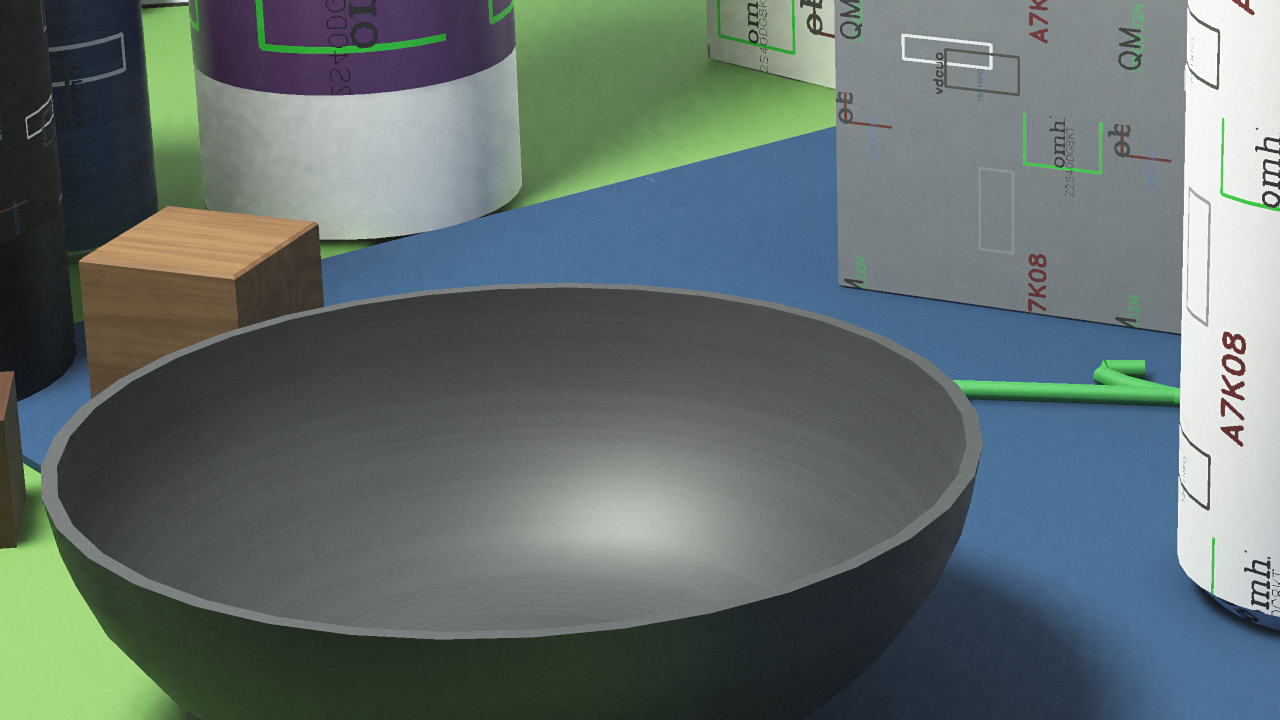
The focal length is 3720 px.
Question: I'm wondering how far the bowl at (516, 507) is from pixel (230, 133). Use centimetres.
Answer: roughly 25.2 centimeters

Question: In terms of depth, which comes first from the camera: pixel (230, 133) or the bowl at (516, 507)?
Answer: the bowl at (516, 507)

Question: Report the depth value at pixel (303, 717). Use centimetres.
Answer: roughly 63.8 centimeters

Question: I'm trying to tell which is farther from the camera, pixel (911, 384) or pixel (597, 84).
Answer: pixel (597, 84)

Question: So how far away from us is pixel (215, 575) in this picture? Use centimetres.
Answer: roughly 73.7 centimeters

Question: Distance, pixel (683, 305) to pixel (303, 717)? Use centimetres.
Answer: roughly 16.8 centimeters

